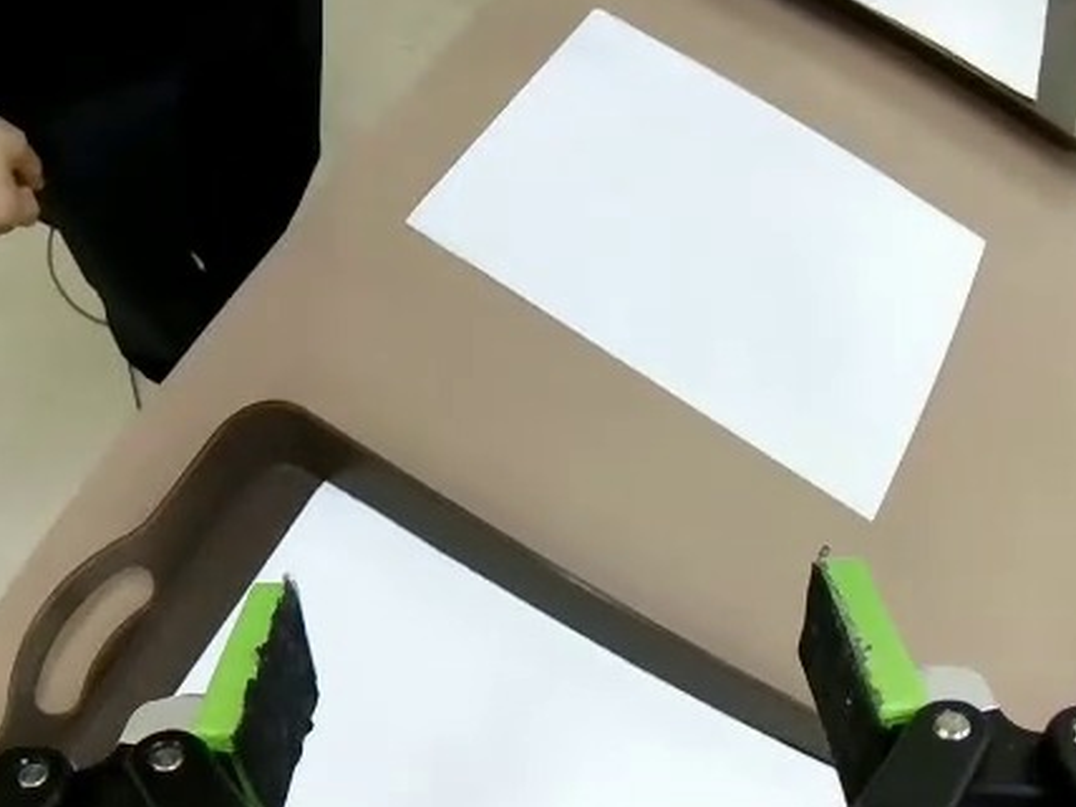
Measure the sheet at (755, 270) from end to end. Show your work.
True size: about 29.8 cm
Edges: (504, 111), (934, 384)
Size in the image = sqrt((934 - 504)^2 + (384 - 111)^2) = 509 px
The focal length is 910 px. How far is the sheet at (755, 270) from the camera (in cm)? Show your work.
Depth = focal length * true size / size in the image = 910 * 29.8 / 509 = 53.3 cm
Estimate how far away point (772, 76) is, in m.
0.57
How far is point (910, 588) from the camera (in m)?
0.43
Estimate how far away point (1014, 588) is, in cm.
43.4
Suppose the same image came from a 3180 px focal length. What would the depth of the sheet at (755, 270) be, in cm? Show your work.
Depth = focal length * true size / size in the image = 3180 * 29.8 / 509 = 186.2 cm
